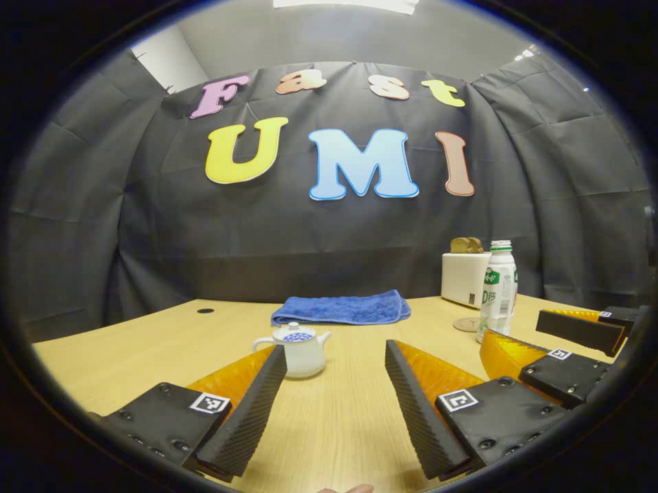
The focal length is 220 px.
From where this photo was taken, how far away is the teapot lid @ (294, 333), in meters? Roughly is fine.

0.30

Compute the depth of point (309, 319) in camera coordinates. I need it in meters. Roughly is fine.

0.52

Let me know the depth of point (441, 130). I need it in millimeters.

764

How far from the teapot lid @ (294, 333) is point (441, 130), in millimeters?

1041

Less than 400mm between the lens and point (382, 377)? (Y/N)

Y

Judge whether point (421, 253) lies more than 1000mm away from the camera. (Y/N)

N

